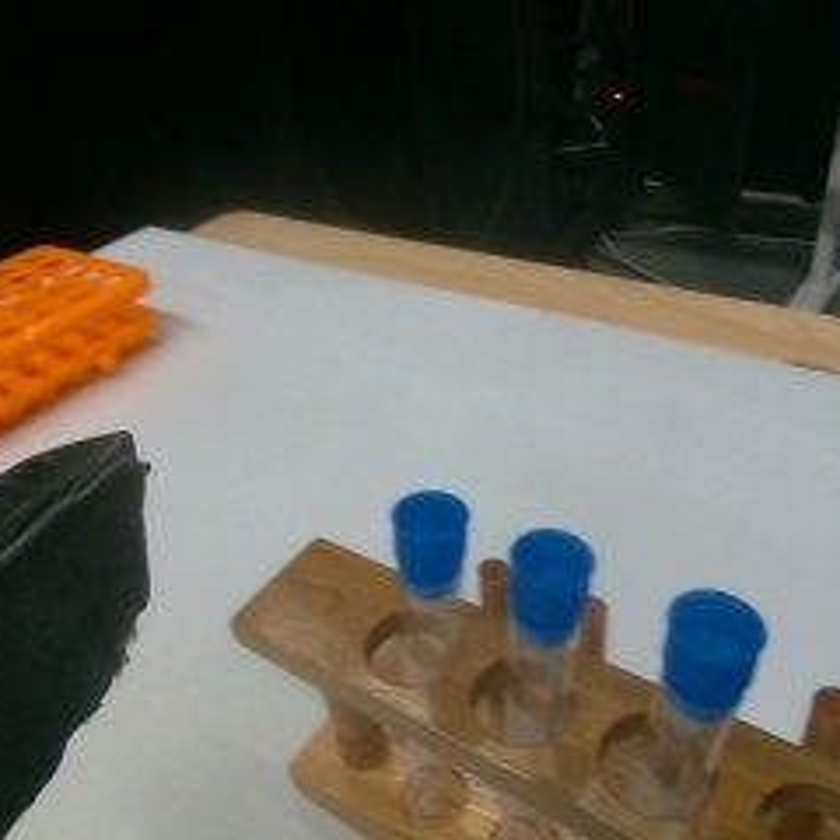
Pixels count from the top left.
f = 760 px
Operator: Give me the longest visible dimension of the blue cap at <554, 565>. Round it.
Robot: My estimate is 2 centimeters.
Operator: Which one is more in the foreground, the blue cap at <554, 565> or the wooden peg rack?
Robot: It looks like the blue cap is nearer.
Operator: Kindly provide the distance between the wooden peg rack at <309, 621> and the blue cap at <554, 565>. Round it.
Robot: Approximately 7 centimeters.
